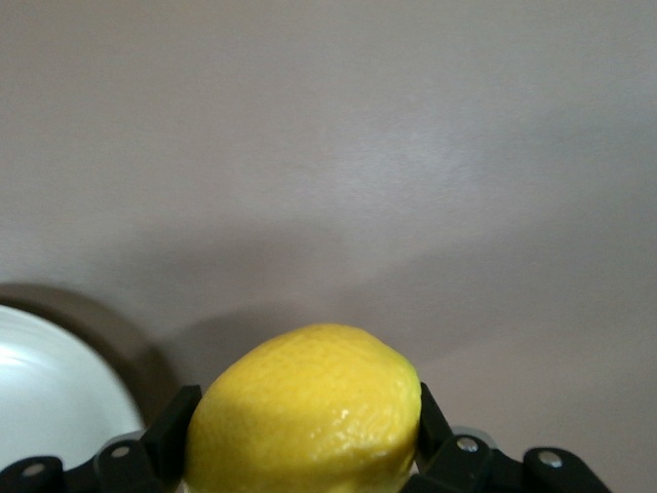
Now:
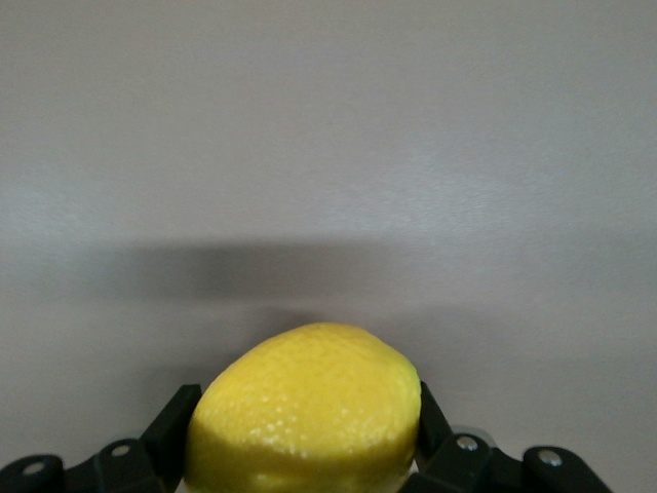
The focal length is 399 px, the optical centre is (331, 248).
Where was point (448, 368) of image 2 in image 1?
[625, 295]
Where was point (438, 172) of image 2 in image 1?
[590, 154]
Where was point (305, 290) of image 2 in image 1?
[513, 267]
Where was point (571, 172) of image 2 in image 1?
out of view
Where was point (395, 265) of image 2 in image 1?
[573, 231]
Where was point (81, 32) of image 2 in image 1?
[288, 106]
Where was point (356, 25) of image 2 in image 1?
[508, 54]
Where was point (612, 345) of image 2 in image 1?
out of view
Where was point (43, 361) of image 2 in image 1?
hidden
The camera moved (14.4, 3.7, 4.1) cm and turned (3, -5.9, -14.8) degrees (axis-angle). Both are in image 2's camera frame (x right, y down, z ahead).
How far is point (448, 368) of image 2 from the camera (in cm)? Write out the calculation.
Match in image 1: (625, 295)
Lens distortion: small
Corrected for the turn = (625, 295) rotated by (-3, 5.9, 14.8) degrees = (670, 408)
Disparity in x = 670 − 448 = 222 px
Pixels from centre = 670 − 331 = 339 px
Depth = (focal length × move right − pixels from centre × move ahead) ÷ disparity = (399 × 14.4 − 339 × 4.1) ÷ 222 = (5745.6 − 1389.9) ÷ 222 = 4355.7 ÷ 222 = 19.6 cm
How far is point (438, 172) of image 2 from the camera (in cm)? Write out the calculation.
Match in image 1: (590, 154)
Lens distortion: small
Corrected for the turn = (590, 154) rotated by (-3, 5.9, 14.8) degrees = (665, 248)
Disparity in x = 665 − 438 = 227 px
Pixels from centre = 665 − 331 = 334 px
Depth = (focal length × move right − pixels from centre × move ahead) ÷ disparity = (399 × 14.4 − 334 × 4.1) ÷ 227 = (5745.6 − 1369.4) ÷ 227 = 4376.2 ÷ 227 = 19.3 cm
